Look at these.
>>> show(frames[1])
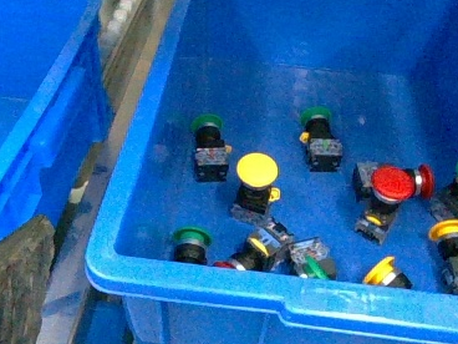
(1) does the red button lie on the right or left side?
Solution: Right
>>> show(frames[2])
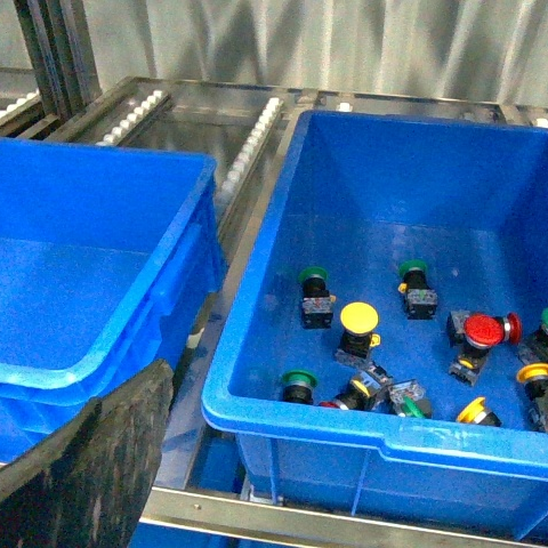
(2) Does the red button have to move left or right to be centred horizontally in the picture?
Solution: Left
